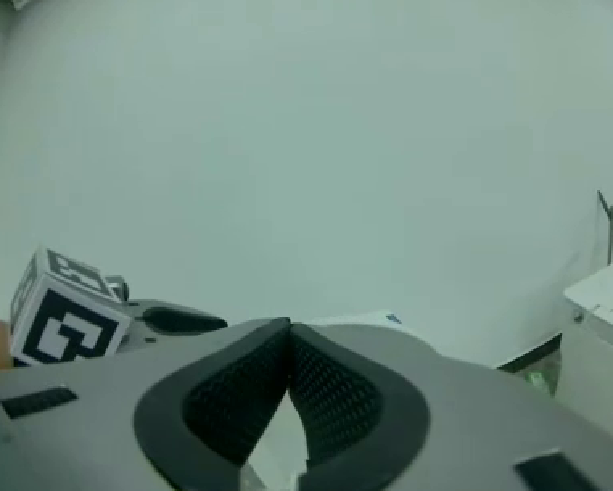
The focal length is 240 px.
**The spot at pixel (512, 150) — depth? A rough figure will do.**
70 centimeters from the camera.

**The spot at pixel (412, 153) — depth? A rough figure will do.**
70 centimeters from the camera.

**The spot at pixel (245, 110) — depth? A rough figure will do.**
68 centimeters from the camera.

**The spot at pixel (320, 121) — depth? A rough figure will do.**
68 centimeters from the camera.

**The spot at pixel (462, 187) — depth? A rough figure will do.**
72 centimeters from the camera.

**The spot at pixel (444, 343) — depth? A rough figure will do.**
84 centimeters from the camera.

